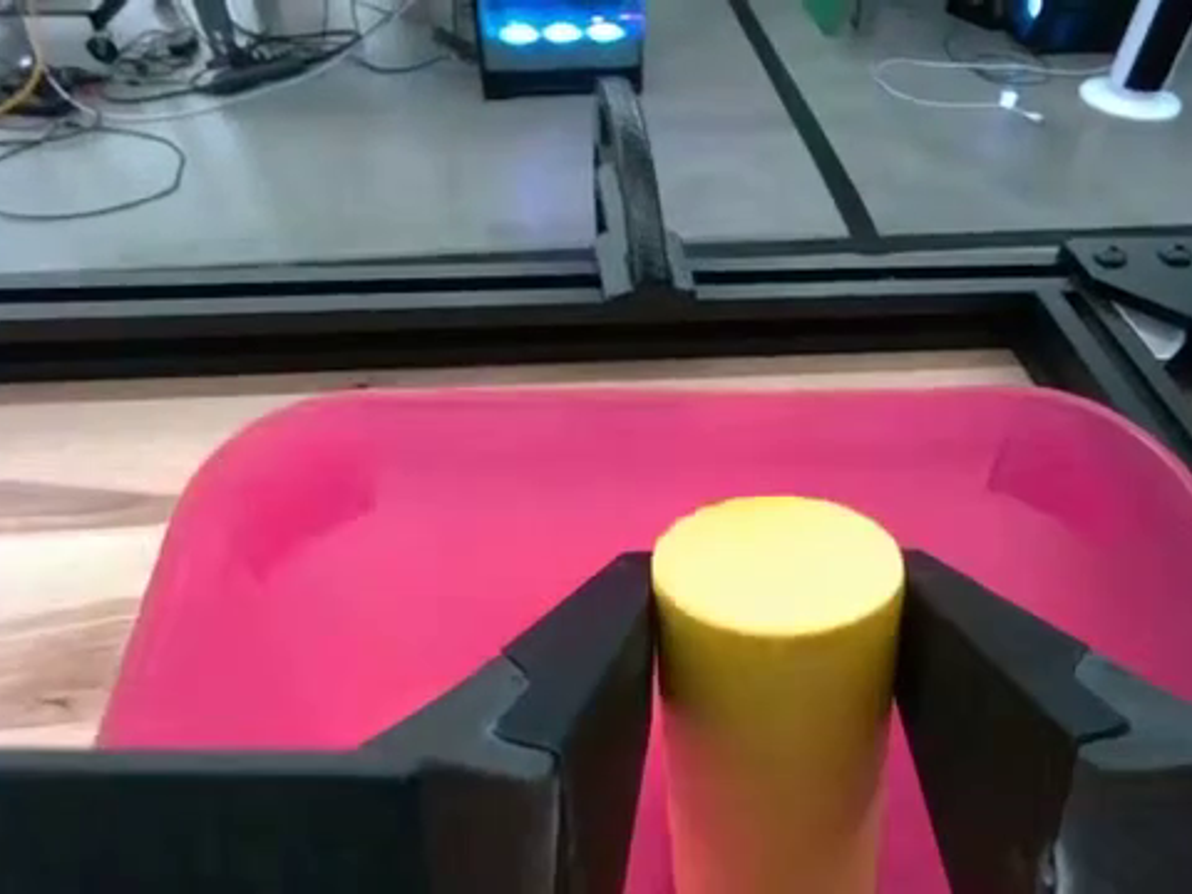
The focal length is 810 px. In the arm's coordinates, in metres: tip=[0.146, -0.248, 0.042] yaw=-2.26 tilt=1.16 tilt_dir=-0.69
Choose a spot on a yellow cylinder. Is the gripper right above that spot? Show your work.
Yellow cylinder: at (778, 569)
Spot straight below the gripper: (766, 586)
Error right in the picture ≈ 0.000 m
Error up in the picture ≈ -0.009 m (as if seen from straight overhead; perspective puts the point's pixel above the landing spot)
Picture right, in the arm's axes = (cos(yaw), sin(yaw)) = (cos(-2.26), sin(-2.26)) = (-0.636, -0.772)
Picture up, in the arm's axes = (-sin(yaw), cos(yaw)) = (0.772, -0.636)
Move = error right × picture right + error up × picture up = 0.000 × (-0.636, -0.772) + (-0.009) × (0.772, -0.636) = (-0.007, 0.006) m
New position = tip + move = (0.146, -0.248) + (-0.007, 0.006) = (0.139, -0.242) m
Length of the move = √((-0.007)² + 0.006²) = 0.009 m
Lined up (within 0.02 m)? 0.009 < 0.02, so yes
